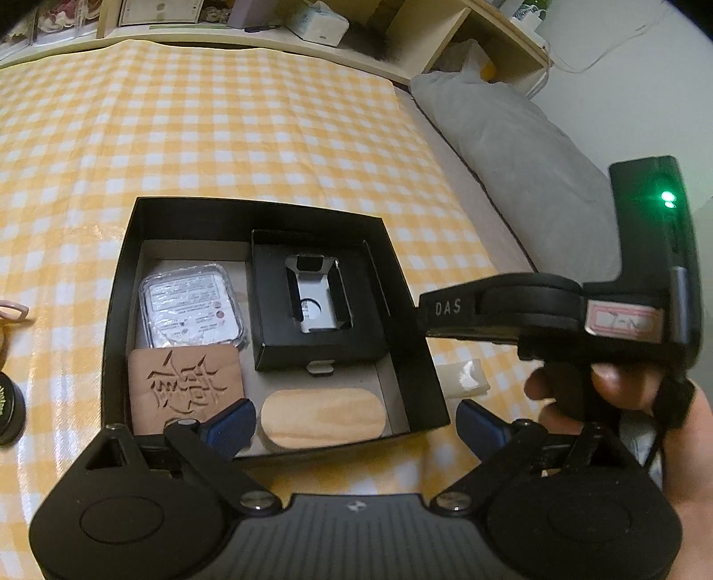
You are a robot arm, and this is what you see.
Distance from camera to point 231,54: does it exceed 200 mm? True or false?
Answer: True
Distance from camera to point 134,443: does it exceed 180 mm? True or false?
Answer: False
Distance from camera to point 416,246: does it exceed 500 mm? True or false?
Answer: False
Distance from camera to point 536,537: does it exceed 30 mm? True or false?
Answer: True
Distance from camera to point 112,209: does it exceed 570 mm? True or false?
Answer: False
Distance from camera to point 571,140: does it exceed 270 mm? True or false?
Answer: True
